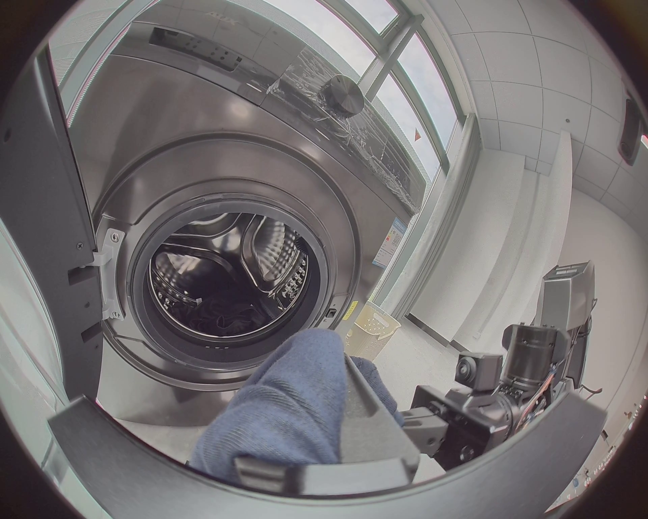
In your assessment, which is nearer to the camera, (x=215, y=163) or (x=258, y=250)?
(x=215, y=163)

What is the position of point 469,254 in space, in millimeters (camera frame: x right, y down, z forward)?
(1861, -52, 1828)

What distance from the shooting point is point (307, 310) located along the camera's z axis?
34.4 centimetres

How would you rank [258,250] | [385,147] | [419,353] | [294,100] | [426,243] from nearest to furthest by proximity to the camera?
[294,100], [385,147], [258,250], [419,353], [426,243]

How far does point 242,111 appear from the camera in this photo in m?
0.14

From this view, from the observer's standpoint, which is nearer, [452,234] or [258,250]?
[258,250]

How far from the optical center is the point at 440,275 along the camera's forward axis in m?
2.04

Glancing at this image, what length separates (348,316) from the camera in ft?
1.31

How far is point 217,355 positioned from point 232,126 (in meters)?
0.37

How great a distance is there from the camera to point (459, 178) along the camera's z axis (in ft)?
5.26

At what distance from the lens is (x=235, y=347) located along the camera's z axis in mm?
324

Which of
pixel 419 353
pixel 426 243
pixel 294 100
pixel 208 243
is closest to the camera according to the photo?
pixel 294 100

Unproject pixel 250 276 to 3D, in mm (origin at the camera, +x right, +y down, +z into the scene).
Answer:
(-236, 58, 542)

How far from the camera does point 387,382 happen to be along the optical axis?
0.86 meters

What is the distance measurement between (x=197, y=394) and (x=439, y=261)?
101.51 inches

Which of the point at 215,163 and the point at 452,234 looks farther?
the point at 452,234

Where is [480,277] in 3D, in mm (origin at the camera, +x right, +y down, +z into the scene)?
(1940, 234, 1709)

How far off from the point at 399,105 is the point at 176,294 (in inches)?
74.68

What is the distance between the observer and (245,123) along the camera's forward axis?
14.9 cm

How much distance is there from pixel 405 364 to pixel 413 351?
33.2 cm

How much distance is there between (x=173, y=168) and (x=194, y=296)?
1.495 ft

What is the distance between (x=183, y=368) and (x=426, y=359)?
176.0 centimetres

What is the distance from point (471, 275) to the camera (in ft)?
5.85
